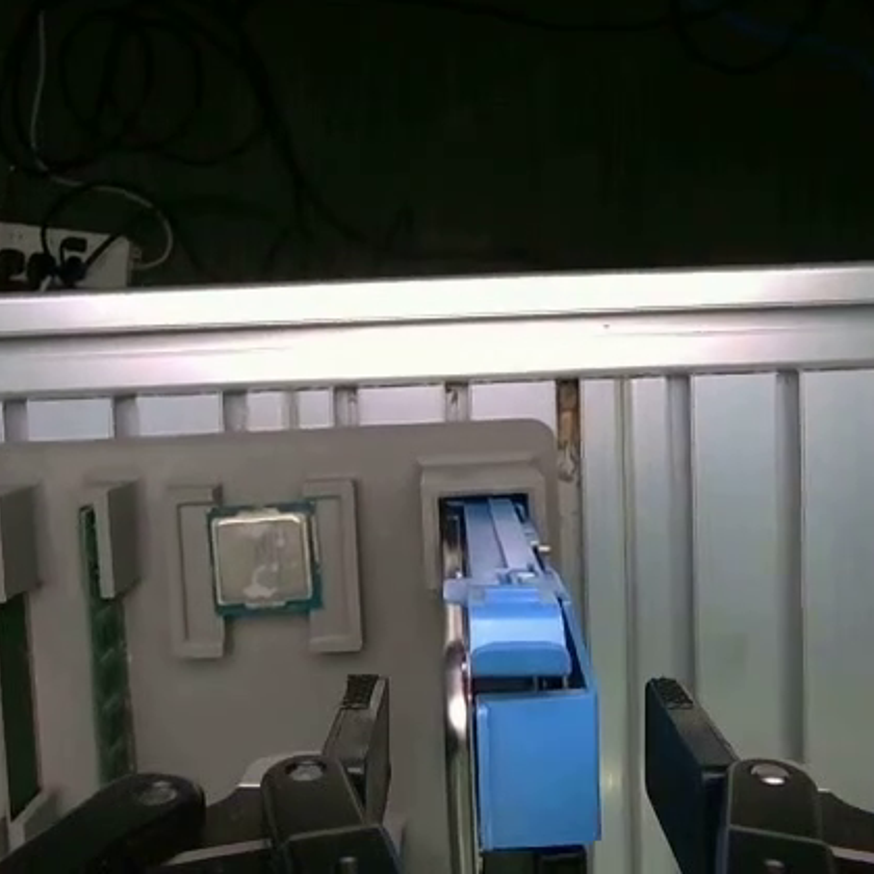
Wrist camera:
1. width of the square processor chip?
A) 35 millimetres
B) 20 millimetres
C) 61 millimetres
A
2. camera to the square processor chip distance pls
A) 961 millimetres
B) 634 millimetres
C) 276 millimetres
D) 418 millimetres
C
